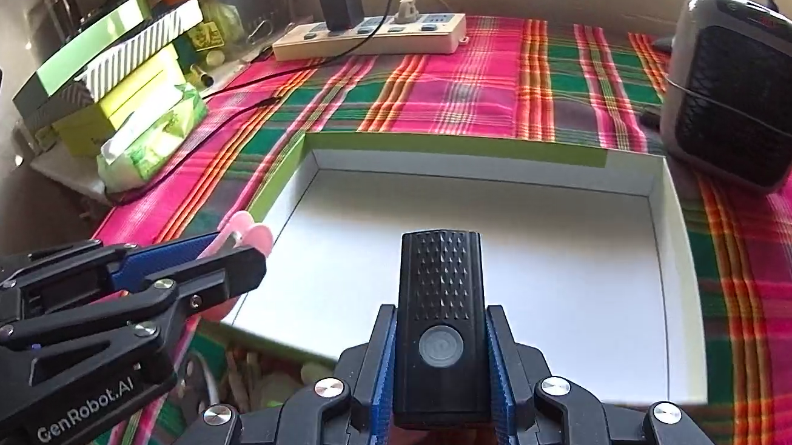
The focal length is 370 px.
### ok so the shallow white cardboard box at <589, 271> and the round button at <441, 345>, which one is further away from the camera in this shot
The shallow white cardboard box is the more distant one.

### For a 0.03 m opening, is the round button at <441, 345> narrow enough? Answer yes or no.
Yes

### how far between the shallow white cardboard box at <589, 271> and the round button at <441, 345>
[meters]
About 0.119 m.

